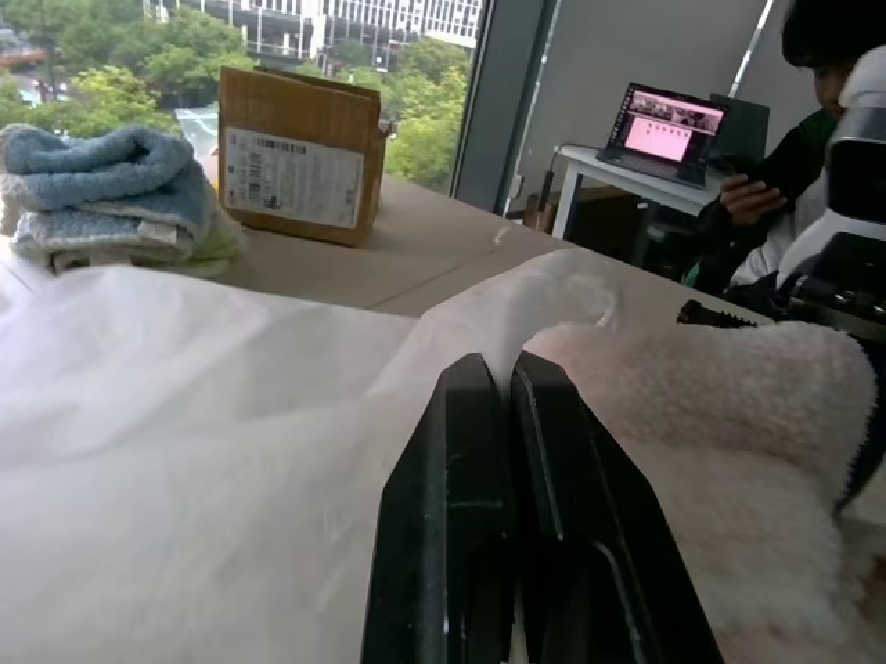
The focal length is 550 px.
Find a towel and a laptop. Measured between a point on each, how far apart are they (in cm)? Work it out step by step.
Towel: at (118, 197), depth ≈ 37.2 cm
Laptop: at (666, 130), depth ≈ 101.4 cm
Gap across the image ≈ 70.7 cm
Depth gap = 101.4 − 37.2 = 64.2 cm
Distance = √(gap across the image² + depth gap²) = √(70.7² + 64.2²) = 95.5 cm
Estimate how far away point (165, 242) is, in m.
0.367
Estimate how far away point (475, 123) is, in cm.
104.0
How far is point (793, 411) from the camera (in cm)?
9.6
